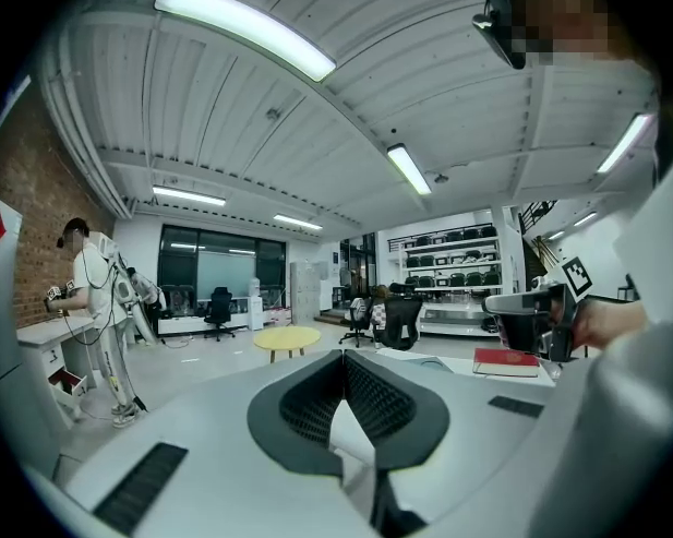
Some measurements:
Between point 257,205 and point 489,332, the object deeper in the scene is point 257,205.
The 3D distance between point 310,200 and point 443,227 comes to 5.77 metres.
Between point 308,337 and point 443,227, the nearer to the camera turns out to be point 308,337.
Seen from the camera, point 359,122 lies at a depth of 1.39 metres.
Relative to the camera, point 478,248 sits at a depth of 2.79 metres.
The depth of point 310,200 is 3.32 metres.
